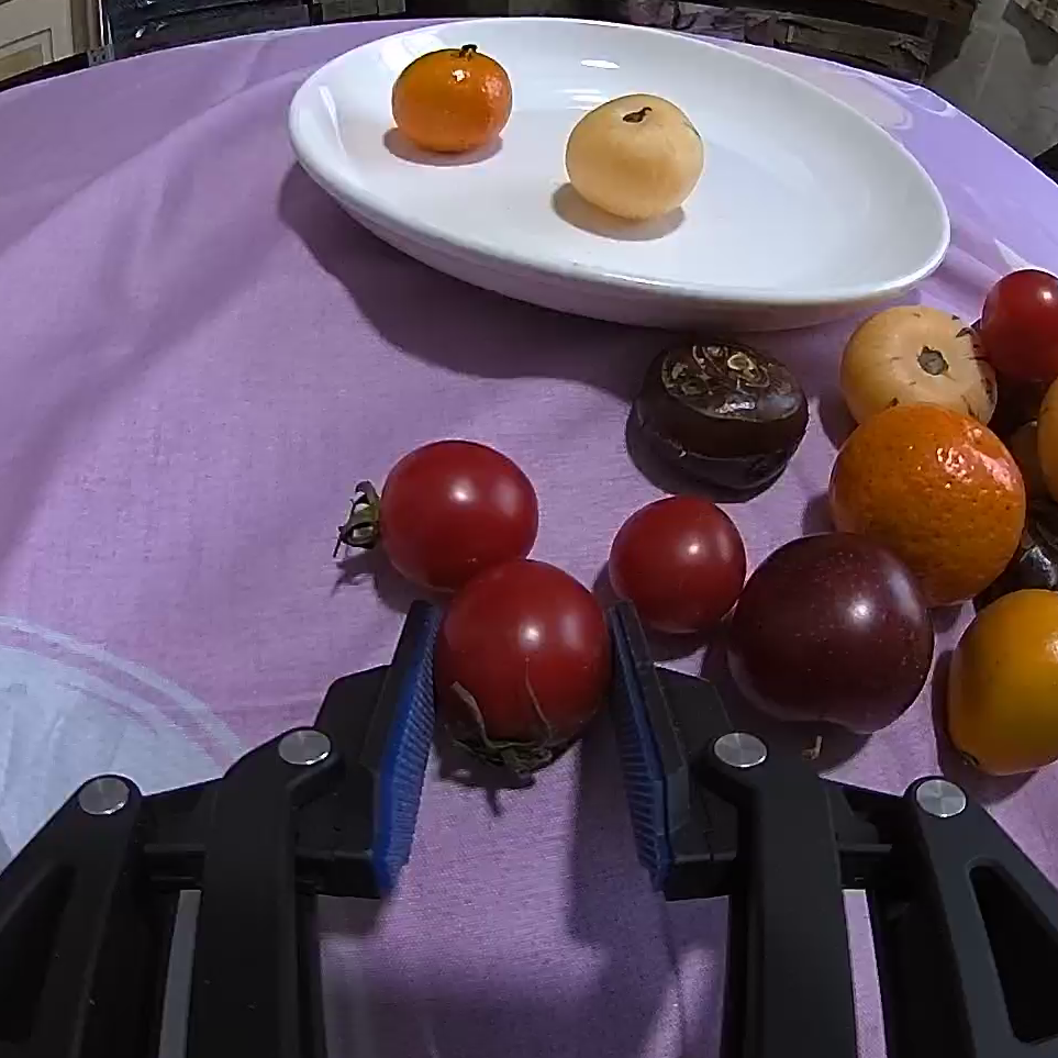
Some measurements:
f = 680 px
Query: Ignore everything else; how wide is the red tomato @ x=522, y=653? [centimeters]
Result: 2.8
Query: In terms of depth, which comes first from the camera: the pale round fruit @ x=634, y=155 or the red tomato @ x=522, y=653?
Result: red tomato
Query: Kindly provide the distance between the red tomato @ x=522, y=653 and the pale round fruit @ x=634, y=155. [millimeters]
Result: 162
